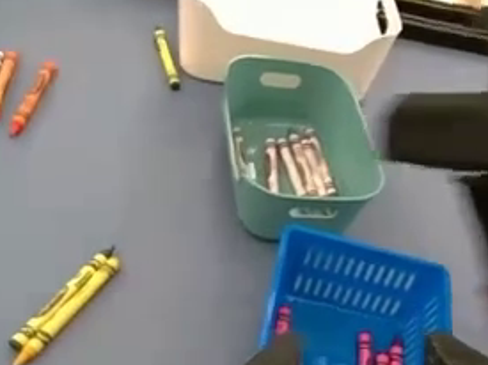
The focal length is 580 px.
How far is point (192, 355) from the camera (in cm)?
35.6
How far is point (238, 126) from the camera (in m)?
0.49
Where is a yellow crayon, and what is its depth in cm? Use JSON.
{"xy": [55, 323], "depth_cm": 33.8}
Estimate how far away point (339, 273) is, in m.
0.38
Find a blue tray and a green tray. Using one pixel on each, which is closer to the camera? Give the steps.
Blue tray: pixel (355, 287), depth ≈ 38.9 cm
Green tray: pixel (284, 94), depth ≈ 49.0 cm
Depths: 38.9 < 49.0
Closer: blue tray
